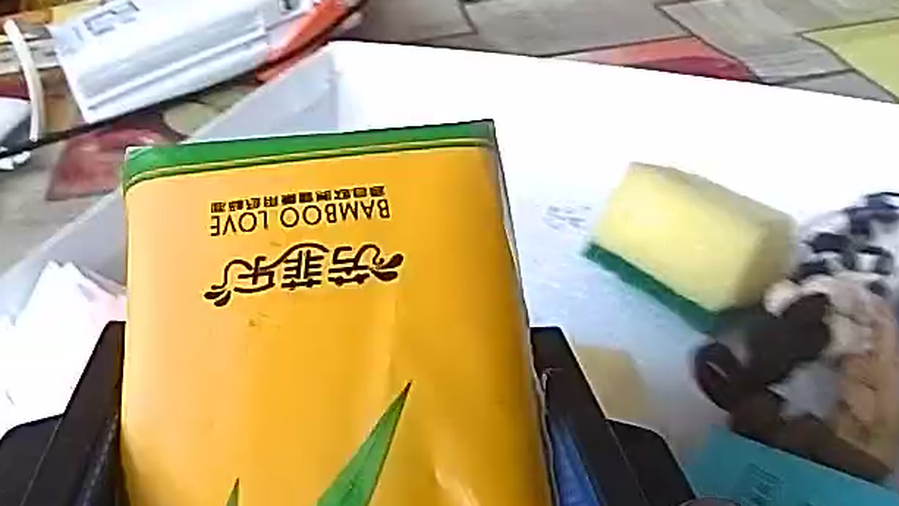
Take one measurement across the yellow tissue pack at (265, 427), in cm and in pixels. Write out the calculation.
True span ≈ 4.7 cm
Endpoints: (117, 440), (542, 405)
Span in the image = √((542 - 117)² + (440 - 405)²) = 426 px
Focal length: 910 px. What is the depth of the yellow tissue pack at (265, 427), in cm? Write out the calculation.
Depth = focal length · true span / span in the image = 910 · 4.7 / 426 = 10.0 cm
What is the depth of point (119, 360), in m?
0.104
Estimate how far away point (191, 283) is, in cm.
10.5
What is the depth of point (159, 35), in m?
0.419
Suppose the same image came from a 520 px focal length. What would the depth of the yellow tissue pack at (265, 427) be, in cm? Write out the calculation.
Depth = focal length · true span / span in the image = 520 · 4.7 / 426 = 5.7 cm
